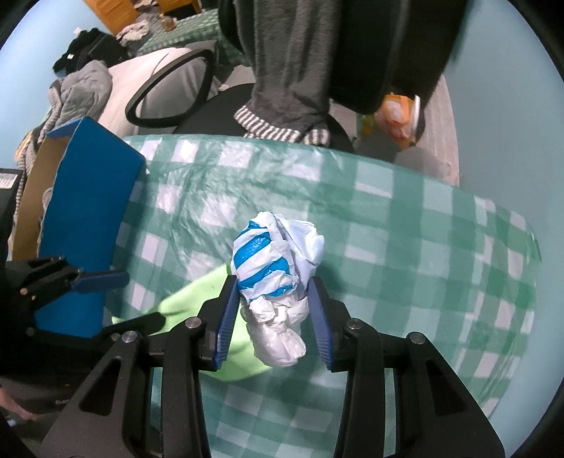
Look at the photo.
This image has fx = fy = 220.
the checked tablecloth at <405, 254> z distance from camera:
16.4 centimeters
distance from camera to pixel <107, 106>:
75.2 centimeters
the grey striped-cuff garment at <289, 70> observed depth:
37.2 centimeters
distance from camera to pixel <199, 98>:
54.8 centimeters
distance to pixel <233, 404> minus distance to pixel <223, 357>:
8.9 centimeters
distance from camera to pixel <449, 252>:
15.3 centimeters
